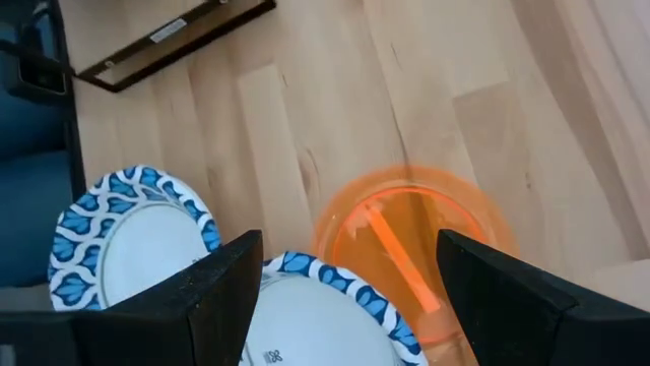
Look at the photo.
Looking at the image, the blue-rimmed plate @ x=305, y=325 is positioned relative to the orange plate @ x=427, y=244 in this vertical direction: down.
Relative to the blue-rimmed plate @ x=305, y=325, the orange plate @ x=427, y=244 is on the right in the image.
